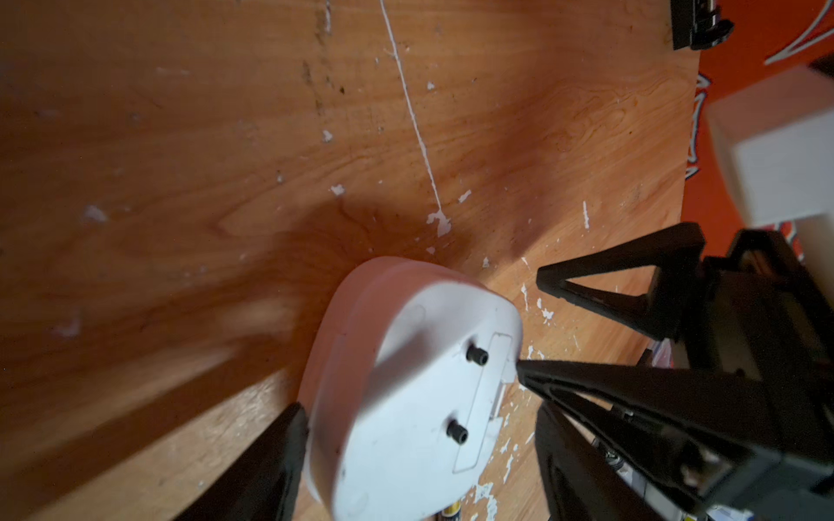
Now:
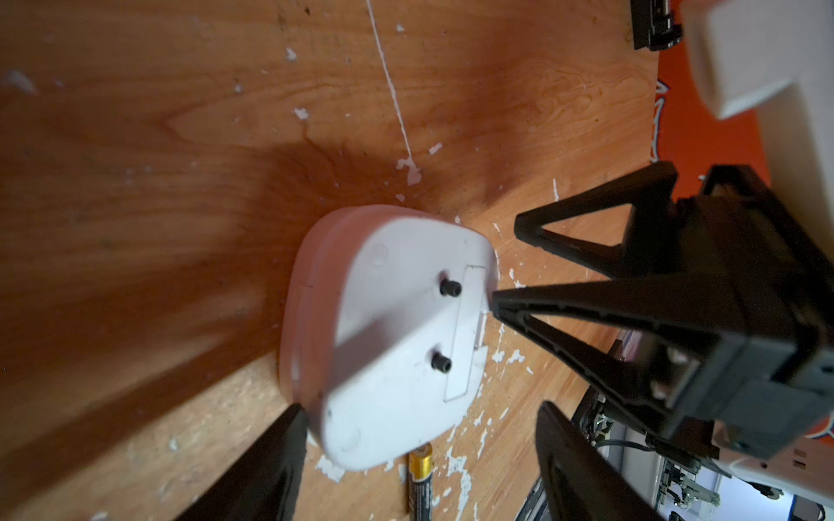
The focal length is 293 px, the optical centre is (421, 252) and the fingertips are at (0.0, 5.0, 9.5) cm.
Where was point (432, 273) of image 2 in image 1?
[460, 338]
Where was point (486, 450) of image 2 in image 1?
[512, 475]
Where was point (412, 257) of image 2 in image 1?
[443, 320]
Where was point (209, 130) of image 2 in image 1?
[254, 223]
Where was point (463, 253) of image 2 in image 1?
[492, 320]
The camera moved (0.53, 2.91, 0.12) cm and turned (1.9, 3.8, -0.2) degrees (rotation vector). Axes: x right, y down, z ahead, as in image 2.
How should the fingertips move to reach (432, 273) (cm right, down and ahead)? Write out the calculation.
Same point in image 1: (460, 338)
Lens distortion: small
Without the rotation = (460, 338) rotated by (-1.9, -3.8, 0.2) degrees = (440, 348)
Parallax in y = 348 - 273 = 75 px
Pixels from centre = 348 - 252 = 96 px
Depth = (focal length * move down - pixels from centre * move ahead) / parallax = (293 * 2.91 - 96 * 0.12) / 75 = (852.63 - 11.52) / 75 = 841.11 / 75 = 11.2 cm
Right of the camera = (x - centre x) * depth / focal length = (432 - 421) * 11.2 / 293 = 0.4 cm
Down from the camera = (y - centre y) * depth / focal length = (273 - 252) * 11.2 / 293 = 0.8 cm
Offset = (right, down, depth) - fingertips = (0.4, 0.8, 11.2) - (0.0, 5.0, 9.5) = (0.4, -4.2, 1.7) cm
Is that point where the fingertips would close? no
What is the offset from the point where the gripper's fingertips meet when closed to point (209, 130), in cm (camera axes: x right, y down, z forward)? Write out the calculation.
Same point in image 1: (254, 223)
Lens distortion: small
Without the rotation = (254, 223) rotated by (-1.9, -3.8, 0.2) degrees = (228, 231)
Parallax in y = 231 - 130 = 101 px
Pixels from centre = 231 - 252 = -21 px
Depth = (focal length * move down - pixels from centre * move ahead) / parallax = (293 * 2.91 - (-21) * 0.12) / 101 = (852.63 - (-2.52)) / 101 = 855.15 / 101 = 8.5 cm
Right of the camera: about -6.2 cm
Down from the camera: about -3.3 cm
Offset = (right, down, depth) - fingertips = (-6.2, -3.3, 8.5) - (0.0, 5.0, 9.5) = (-6.2, -8.3, -1.0) cm
Is that point where the fingertips would close? no
